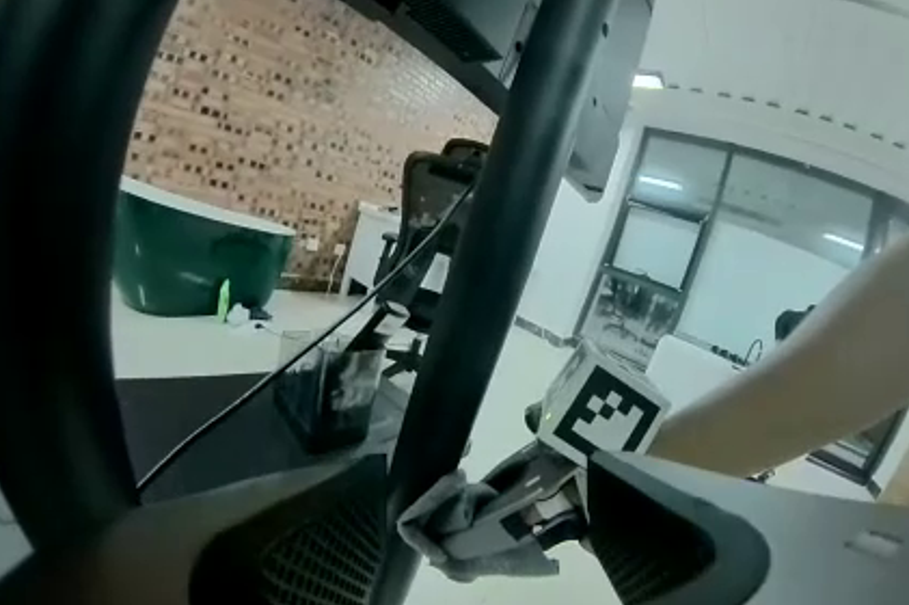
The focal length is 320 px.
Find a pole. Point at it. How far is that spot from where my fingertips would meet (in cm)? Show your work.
Where the fingertips would meet: at (509, 450), depth ≈ 11.0 cm
Pole: at (523, 184), depth ≈ 18.9 cm
Forward = object depth - fingertip depth = 18.9 - 11.0 = 7.9 cm
Right of the fingertips ≈ 1.4 cm
Down from the fingertips ≈ -12.3 cm
Total distance = √(forward² + right² + down²) = √(7.9² + 1.4² + (-12.3)²) = 14.7 cm
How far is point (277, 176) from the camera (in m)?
2.048
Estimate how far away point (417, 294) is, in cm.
134.8
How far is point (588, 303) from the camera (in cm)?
369.6
